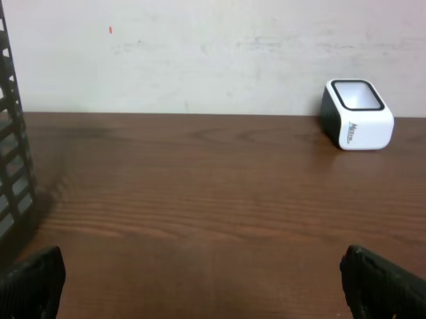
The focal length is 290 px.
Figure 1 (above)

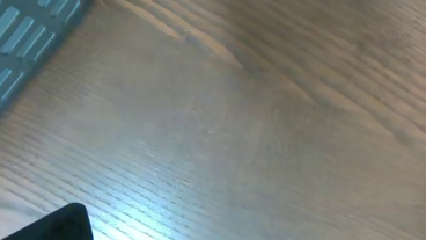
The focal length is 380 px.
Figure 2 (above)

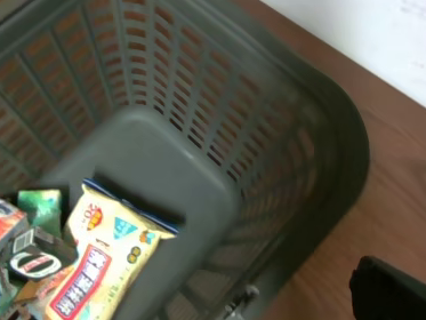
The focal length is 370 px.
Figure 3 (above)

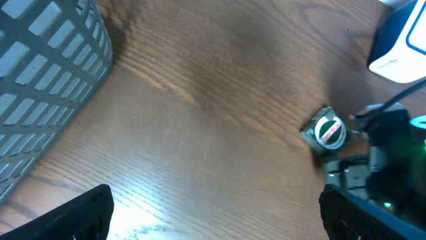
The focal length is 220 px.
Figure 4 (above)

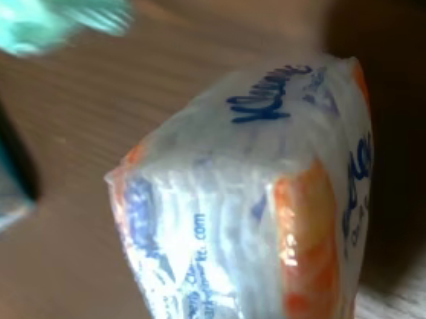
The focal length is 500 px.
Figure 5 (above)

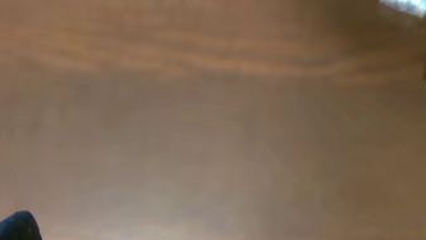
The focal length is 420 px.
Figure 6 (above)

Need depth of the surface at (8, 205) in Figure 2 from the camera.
343 mm
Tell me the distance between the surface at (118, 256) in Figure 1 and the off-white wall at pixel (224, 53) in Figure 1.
409 mm
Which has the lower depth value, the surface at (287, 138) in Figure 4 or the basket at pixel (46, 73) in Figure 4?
The basket at pixel (46, 73) in Figure 4
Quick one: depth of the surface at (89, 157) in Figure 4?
317 mm
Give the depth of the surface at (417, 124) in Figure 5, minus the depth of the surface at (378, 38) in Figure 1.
-435 mm
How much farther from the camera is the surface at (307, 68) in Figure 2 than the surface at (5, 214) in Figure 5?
140 mm
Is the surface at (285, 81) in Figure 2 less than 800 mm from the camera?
Yes
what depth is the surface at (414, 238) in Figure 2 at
342 mm
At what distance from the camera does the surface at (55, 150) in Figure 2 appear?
345 mm
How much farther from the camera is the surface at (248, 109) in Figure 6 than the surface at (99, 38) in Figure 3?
95 mm
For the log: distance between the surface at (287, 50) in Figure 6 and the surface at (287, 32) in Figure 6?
21 mm
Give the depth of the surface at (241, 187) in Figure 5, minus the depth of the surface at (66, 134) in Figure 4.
-256 mm
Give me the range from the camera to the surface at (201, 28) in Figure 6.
468 mm
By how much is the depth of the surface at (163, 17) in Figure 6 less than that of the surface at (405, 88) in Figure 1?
112 mm
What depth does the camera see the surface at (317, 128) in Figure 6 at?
441 mm
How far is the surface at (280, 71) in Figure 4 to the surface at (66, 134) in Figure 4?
357 mm
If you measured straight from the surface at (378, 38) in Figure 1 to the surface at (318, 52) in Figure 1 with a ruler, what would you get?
108 mm
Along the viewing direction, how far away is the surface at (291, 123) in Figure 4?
371 mm
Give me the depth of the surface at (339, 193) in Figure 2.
343 mm
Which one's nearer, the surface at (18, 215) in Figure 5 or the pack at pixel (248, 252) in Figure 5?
The pack at pixel (248, 252) in Figure 5
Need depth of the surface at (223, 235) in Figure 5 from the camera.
62 mm
